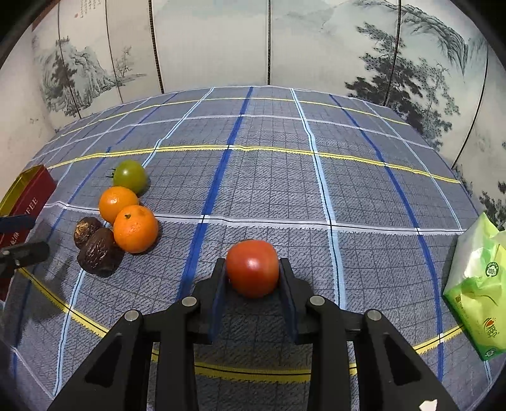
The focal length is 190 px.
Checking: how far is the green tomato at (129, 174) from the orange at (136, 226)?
Approx. 68 mm

